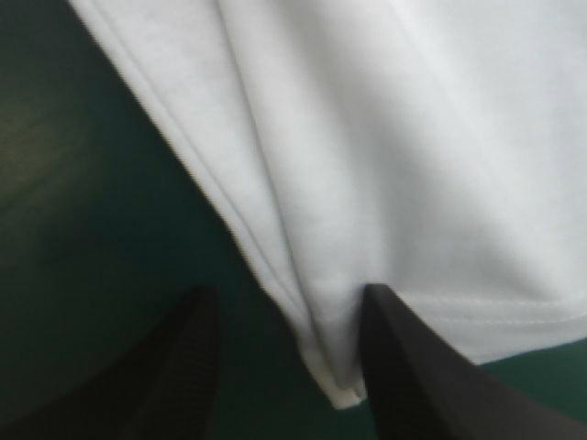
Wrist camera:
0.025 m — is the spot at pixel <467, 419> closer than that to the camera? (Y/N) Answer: N
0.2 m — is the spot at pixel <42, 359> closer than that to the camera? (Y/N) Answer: Y
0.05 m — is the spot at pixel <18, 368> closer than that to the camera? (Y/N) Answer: N
